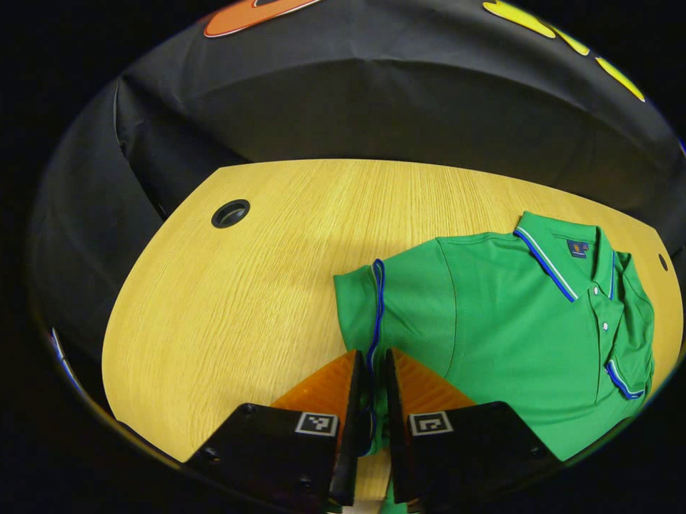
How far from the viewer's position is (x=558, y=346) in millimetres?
104

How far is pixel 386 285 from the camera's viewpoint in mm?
164

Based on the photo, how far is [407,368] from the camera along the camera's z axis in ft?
0.361

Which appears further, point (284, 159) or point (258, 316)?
point (284, 159)

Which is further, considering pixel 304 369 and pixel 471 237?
pixel 471 237

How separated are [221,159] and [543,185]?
544mm

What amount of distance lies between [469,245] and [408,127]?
0.630ft

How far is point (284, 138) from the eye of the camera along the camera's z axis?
0.944ft

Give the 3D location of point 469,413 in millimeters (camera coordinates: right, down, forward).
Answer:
(43, 66, 55)

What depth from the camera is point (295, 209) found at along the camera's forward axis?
239 mm

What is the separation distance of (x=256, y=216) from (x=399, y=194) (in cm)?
16.2

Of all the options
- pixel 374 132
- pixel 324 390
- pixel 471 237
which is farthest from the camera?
pixel 374 132

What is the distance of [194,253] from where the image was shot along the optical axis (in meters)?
0.213

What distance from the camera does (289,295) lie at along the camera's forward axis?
174mm

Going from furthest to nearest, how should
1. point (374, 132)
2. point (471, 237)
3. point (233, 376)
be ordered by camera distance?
point (374, 132) → point (471, 237) → point (233, 376)

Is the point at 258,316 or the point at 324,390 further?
the point at 258,316

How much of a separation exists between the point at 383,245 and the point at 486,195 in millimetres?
160

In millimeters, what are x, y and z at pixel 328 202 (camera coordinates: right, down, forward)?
(-17, -67, 241)

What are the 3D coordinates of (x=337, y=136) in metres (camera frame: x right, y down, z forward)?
(-0.013, -0.187, 0.275)

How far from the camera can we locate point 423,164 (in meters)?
0.277

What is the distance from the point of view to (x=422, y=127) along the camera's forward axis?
0.236 m

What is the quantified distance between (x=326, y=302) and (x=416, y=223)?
11.9 cm

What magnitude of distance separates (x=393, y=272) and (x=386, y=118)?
0.732 ft
